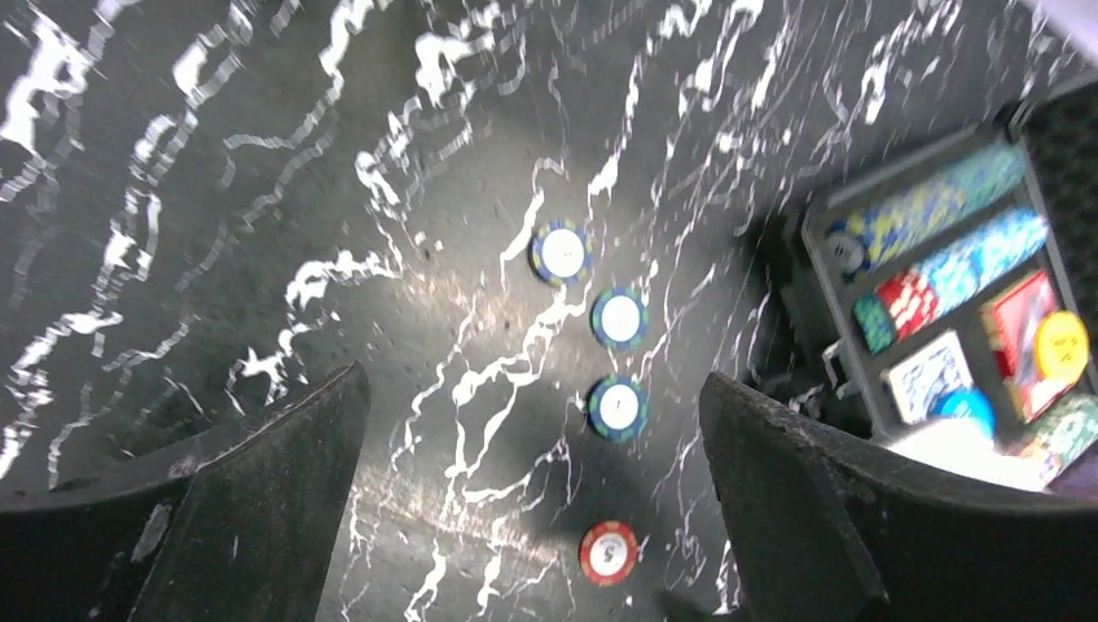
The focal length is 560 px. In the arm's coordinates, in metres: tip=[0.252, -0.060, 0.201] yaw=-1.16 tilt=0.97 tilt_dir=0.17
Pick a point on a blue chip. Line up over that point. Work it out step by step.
Blue chip: pixel (615, 404)
Spot straight below the gripper: (426, 362)
Gap right in the picture ≈ 0.119 m
Gap up in the picture ≈ -0.028 m
Picture right, in the arm's axes = (cos(yaw), sin(yaw)) = (cos(-1.16), sin(-1.16)) = (0.399, -0.917)
Picture up, in the arm's axes = (-sin(yaw), cos(yaw)) = (0.917, 0.399)
Move = gap right · picture right + gap up · picture up = 0.119 · (0.399, -0.917) + (-0.028) · (0.917, 0.399) = (0.022, -0.120) m
Goal = tip + move = (0.252, -0.060) + (0.022, -0.120) = (0.274, -0.180) m
Distance to move = √(0.022² + (-0.120)²) = 0.122 m
Lined up before moving (within 0.02 m)? 0.122 ≥ 0.02, so no
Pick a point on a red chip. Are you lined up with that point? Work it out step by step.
Red chip: pixel (607, 550)
Spot straight below the gripper: (426, 362)
Gap right in the picture ≈ 0.115 m
Gap up in the picture ≈ -0.121 m
Picture right, in the arm's axes = (cos(yaw), sin(yaw)) = (cos(-1.16), sin(-1.16)) = (0.399, -0.917)
Picture up, in the arm's axes = (-sin(yaw), cos(yaw)) = (0.917, 0.399)
Move = gap right · picture right + gap up · picture up = 0.115 · (0.399, -0.917) + (-0.121) · (0.917, 0.399) = (-0.065, -0.154) m
Goal = tip + move = (0.252, -0.060) + (-0.065, -0.154) = (0.187, -0.214) m
Distance to move = √((-0.065)² + (-0.154)²) = 0.167 m
Lined up (within 0.02 m)? 0.167 ≥ 0.02, so no
